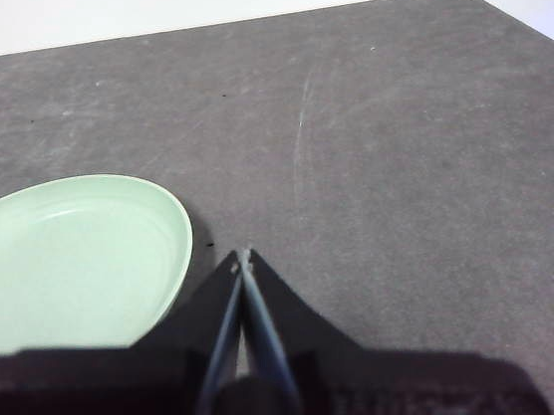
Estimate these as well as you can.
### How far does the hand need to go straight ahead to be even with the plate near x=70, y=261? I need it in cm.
15.4cm

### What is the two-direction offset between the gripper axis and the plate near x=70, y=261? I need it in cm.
Left by 11.9cm, down by 9.6cm

